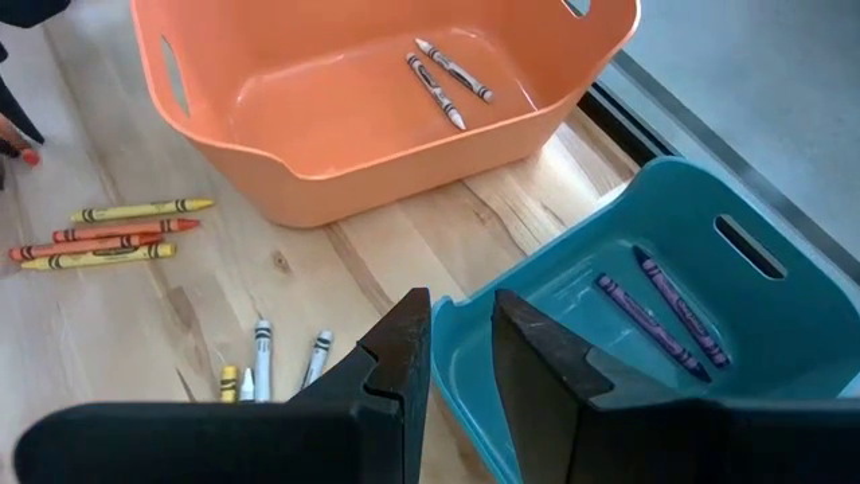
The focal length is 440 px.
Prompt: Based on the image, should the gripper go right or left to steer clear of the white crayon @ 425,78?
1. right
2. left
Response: 1

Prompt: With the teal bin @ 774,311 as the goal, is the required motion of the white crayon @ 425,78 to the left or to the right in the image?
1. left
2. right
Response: 2

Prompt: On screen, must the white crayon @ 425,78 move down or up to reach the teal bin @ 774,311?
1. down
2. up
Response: 1

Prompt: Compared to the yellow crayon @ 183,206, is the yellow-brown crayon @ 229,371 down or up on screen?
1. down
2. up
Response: 1

